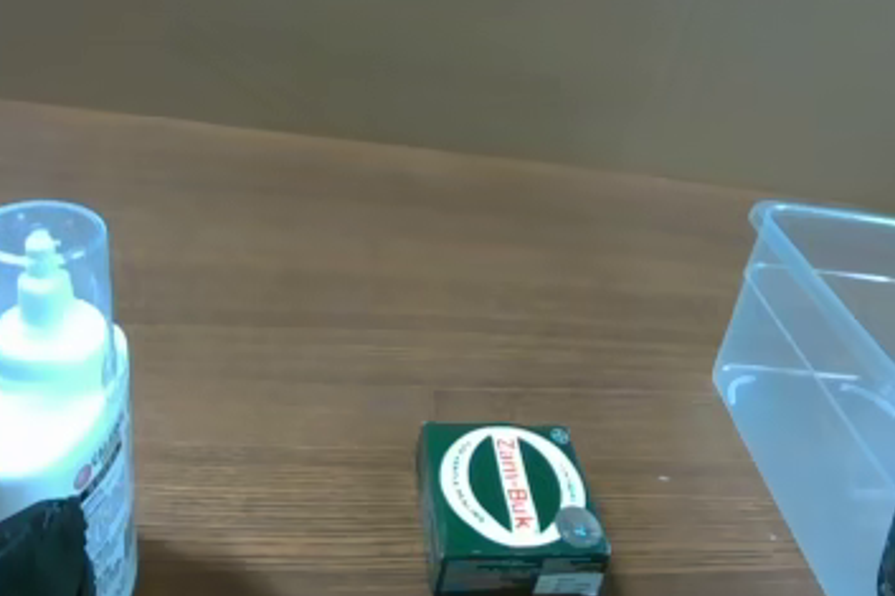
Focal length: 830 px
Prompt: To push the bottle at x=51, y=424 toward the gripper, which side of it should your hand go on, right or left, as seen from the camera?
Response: Left.

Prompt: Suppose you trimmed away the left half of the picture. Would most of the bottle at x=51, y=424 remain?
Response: No.

